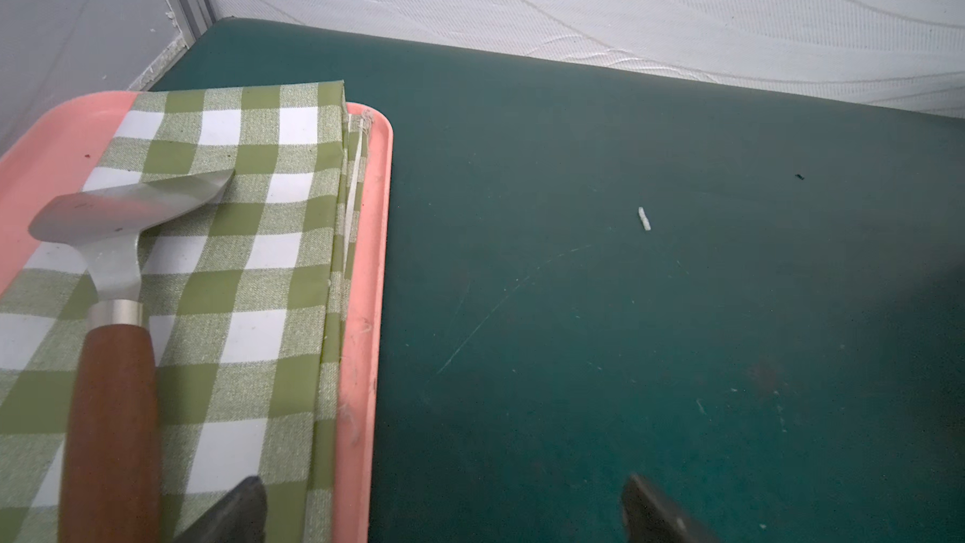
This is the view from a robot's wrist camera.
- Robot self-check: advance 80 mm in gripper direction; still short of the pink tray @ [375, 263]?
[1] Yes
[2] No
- [1] Yes
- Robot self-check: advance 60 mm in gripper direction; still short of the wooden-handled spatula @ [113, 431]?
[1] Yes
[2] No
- [2] No
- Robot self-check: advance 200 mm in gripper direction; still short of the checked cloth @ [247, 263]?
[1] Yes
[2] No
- [2] No
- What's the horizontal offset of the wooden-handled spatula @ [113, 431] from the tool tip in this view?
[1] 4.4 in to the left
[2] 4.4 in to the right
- [1] 4.4 in to the left
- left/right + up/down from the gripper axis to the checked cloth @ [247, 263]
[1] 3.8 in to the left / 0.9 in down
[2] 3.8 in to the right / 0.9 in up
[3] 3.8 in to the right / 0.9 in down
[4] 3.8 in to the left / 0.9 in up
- [4] 3.8 in to the left / 0.9 in up
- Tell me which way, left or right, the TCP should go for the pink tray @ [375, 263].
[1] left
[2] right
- [1] left
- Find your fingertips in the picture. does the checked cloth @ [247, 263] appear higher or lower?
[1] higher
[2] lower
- [1] higher
